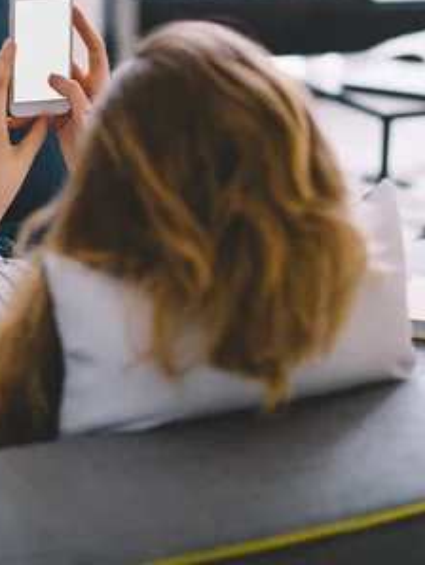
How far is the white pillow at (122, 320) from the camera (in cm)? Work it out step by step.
Endpoints: (61, 343), (406, 274)
Actual size ≈ 23.4 cm
Size in the image = √((406 - 61)² + (343 - 274)²) = 352 px
Focal length ≈ 1300 px
Distance from the camera = focal length · actual size / size in the image = 1300 · 23.4 / 352 = 86.4 cm
